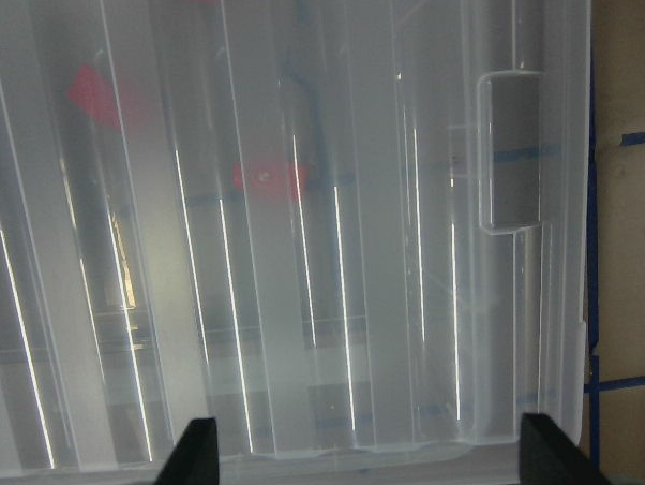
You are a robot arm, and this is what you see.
From the camera, how far is the surface at (210, 481)? Tell me briefly.
Looks like 13.7 centimeters.

depth of the surface at (632, 412)
Tell me briefly.
Roughly 49.4 centimeters.

Which one is more distant from the lens: the surface at (375, 319) or the surface at (643, 238)? Tell me briefly.
Looks like the surface at (643, 238).

dist the surface at (375, 319) to the surface at (643, 238)? Tell me briefly.
That's roughly 29.2 centimeters.

Quick one: depth of the surface at (248, 166)? Tell me briefly.
The camera is 32.7 centimeters from the surface at (248, 166).

Quick one: depth of the surface at (589, 430)? Tell me briefly.
Somewhere near 49.7 centimeters.

What's the camera's distance to the surface at (613, 435)? Tell me briefly.
49.9 centimeters.

